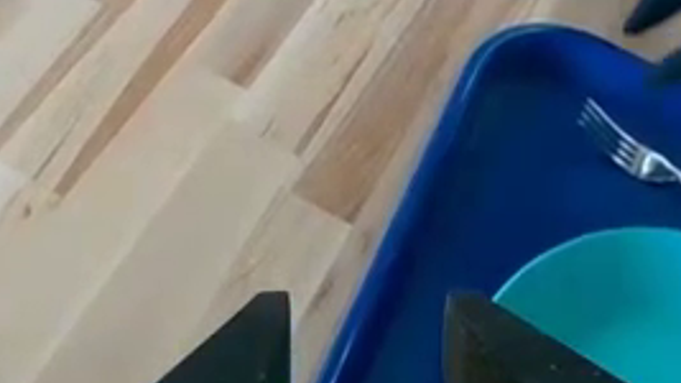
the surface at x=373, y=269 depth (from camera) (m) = 0.414
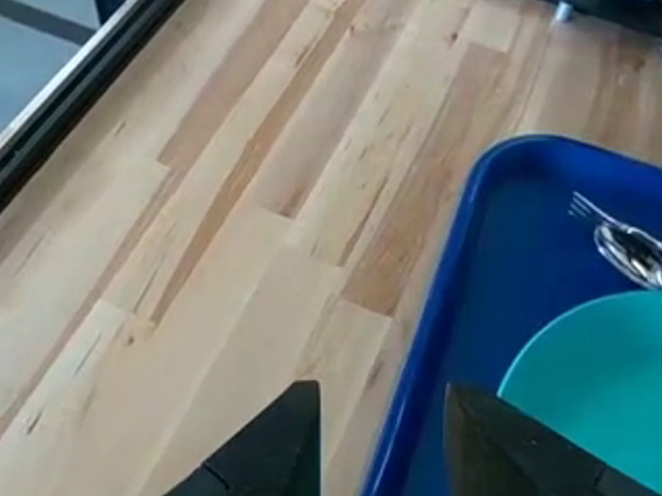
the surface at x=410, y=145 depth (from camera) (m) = 0.529
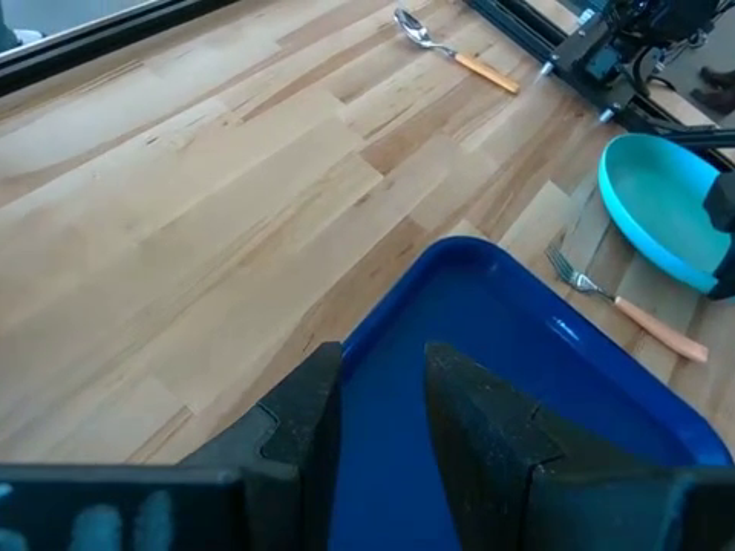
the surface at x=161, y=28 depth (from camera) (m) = 0.510
